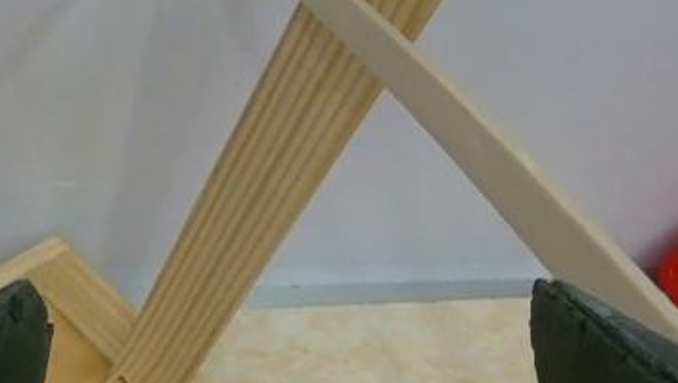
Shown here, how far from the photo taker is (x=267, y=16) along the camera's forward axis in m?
0.52

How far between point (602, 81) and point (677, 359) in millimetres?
591

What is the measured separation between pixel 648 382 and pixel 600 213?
0.74 m

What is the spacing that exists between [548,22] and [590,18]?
0.04 m

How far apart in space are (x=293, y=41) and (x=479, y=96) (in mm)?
303

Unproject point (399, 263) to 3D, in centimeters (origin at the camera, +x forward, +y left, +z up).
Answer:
(75.1, -5.3, -6.5)

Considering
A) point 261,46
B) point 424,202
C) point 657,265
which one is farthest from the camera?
point 657,265

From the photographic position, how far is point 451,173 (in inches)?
26.89

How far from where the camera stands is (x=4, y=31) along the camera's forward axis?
454 mm

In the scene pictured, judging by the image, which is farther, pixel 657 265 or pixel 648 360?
pixel 657 265

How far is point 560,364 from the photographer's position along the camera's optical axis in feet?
0.45

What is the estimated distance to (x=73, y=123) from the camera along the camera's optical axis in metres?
0.52

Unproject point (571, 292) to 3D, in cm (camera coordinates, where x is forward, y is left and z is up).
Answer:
(13.6, -3.7, -1.6)

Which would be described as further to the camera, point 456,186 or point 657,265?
point 657,265

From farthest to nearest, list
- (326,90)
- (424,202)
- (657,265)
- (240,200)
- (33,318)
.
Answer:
(657,265) > (424,202) > (240,200) > (326,90) > (33,318)

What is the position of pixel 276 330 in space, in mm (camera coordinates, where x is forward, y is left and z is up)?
(657, 51, -110)

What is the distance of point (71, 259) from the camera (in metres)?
0.56

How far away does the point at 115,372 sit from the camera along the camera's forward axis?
1.752 feet

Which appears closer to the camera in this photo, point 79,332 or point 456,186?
point 79,332

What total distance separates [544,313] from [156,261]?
0.53 m

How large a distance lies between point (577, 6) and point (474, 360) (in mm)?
308

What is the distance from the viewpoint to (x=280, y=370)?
630 millimetres

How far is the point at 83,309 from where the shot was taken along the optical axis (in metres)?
0.56
